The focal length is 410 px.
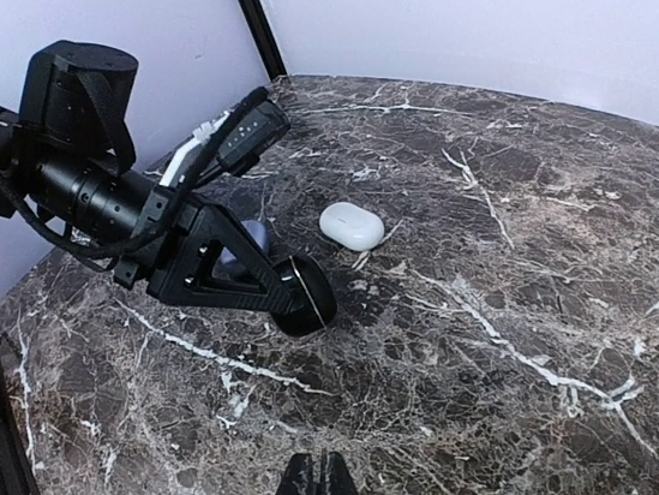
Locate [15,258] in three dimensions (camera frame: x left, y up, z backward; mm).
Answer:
(527, -15, -551)

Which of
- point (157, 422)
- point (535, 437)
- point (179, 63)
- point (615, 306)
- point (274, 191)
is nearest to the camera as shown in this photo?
point (535, 437)

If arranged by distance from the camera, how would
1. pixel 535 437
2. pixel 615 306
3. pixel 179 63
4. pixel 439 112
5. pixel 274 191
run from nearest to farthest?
pixel 535 437 < pixel 615 306 < pixel 274 191 < pixel 439 112 < pixel 179 63

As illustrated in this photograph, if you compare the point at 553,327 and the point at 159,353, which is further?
the point at 159,353

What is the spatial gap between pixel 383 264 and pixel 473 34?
1.295ft

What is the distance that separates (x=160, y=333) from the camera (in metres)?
0.358

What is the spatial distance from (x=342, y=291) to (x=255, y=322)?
7.8 cm

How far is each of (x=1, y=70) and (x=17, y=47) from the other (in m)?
0.044

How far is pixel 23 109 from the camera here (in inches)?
7.94

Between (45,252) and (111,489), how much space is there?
50.0 centimetres

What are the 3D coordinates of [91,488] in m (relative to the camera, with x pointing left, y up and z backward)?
(0.188, -0.191, -0.250)

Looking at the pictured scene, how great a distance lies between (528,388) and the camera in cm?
23.2

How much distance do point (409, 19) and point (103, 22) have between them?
0.504 meters

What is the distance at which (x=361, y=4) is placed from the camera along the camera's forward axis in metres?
0.595

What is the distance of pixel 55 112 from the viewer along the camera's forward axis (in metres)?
0.206

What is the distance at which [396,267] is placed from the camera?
0.339 meters

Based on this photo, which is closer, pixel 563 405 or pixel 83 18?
pixel 563 405

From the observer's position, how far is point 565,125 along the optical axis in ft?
1.376

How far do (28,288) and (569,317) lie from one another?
2.183 ft

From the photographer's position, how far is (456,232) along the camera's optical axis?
0.347 meters

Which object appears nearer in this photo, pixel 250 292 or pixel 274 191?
pixel 250 292

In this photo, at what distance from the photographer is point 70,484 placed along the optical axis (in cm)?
25.5

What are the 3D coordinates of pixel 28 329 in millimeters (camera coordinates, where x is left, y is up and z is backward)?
(389, -104, -425)
